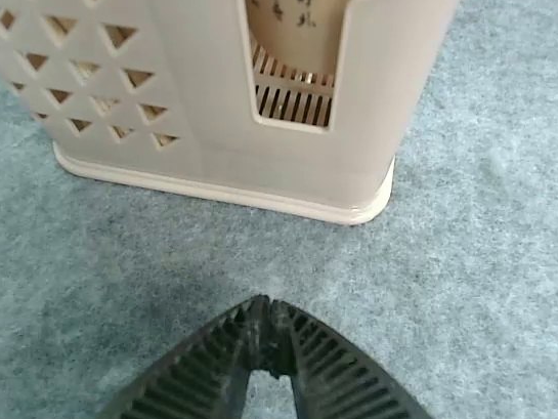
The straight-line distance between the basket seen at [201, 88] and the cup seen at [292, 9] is 4 centimeters.
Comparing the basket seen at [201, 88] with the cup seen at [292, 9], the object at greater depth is the basket.
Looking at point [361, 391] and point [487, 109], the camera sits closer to point [361, 391].
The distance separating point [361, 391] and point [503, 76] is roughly 19 centimeters.
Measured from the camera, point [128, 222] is 19 centimeters away.
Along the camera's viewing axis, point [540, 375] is 16 centimeters out.
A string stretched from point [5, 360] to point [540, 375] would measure 19 centimeters.
